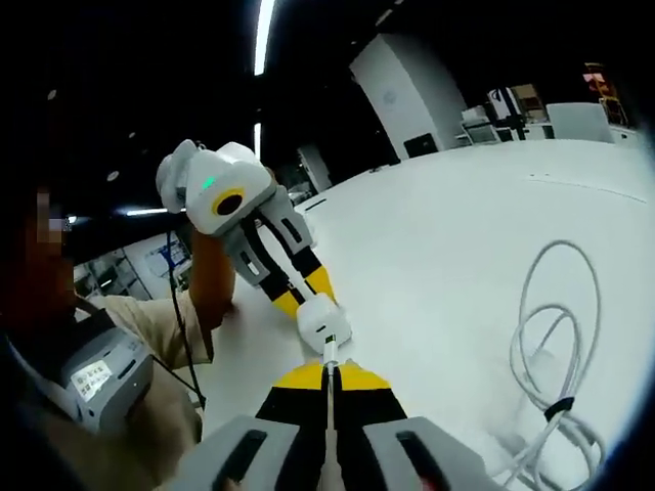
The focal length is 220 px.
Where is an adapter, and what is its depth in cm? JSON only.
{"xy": [323, 322], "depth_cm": 15.8}
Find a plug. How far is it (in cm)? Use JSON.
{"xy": [331, 354], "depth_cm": 13.2}
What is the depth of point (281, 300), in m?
0.20
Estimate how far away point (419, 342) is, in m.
0.14
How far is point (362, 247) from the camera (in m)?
0.34
